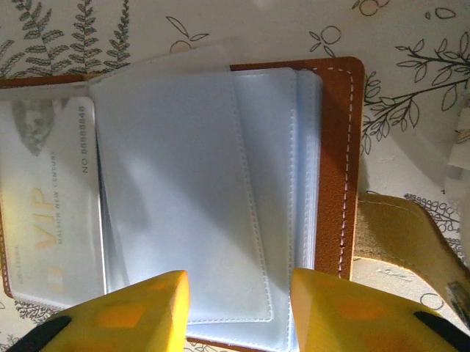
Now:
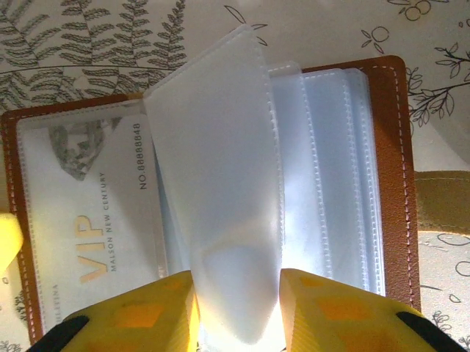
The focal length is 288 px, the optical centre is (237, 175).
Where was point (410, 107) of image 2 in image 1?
[367, 118]
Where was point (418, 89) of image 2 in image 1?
[376, 98]
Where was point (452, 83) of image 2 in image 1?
[417, 88]
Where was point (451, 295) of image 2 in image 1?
hidden
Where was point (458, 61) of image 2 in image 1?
[425, 62]
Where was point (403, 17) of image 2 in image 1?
[357, 13]
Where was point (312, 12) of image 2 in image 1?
[254, 14]
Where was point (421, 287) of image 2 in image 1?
hidden
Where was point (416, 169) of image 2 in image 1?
[374, 189]
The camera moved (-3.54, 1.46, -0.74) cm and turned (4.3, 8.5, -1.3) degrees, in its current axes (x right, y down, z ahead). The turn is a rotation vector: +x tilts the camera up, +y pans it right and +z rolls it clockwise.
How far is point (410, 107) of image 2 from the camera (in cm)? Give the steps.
In image 1: (367, 118)
Lens distortion: small
With the camera's turn undone = (367, 118) rotated by (-4.3, -8.5, 1.3) degrees = (318, 145)
Parallax in x = 318 - 410 = -92 px
Pixels from centre = 318 - 237 = 81 px
Depth = (focal length * move right - pixels from centre * move ahead) / parallax = (288 * (-3.54) - 81 * (-0.74)) / (-92) = (-1019.52 - (-59.94)) / (-92) = -959.58 / (-92) = 10.4 cm
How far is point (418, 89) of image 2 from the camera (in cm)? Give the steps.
In image 1: (376, 98)
Lens distortion: small
With the camera's turn undone = (376, 98) rotated by (-4.3, -8.5, 1.3) degrees = (326, 127)
Parallax in x = 326 - 418 = -92 px
Pixels from centre = 326 - 237 = 89 px
Depth = (focal length * move right - pixels from centre * move ahead) / parallax = (288 * (-3.54) - 89 * (-0.74)) / (-92) = (-1019.52 - (-65.86)) / (-92) = -953.66 / (-92) = 10.4 cm
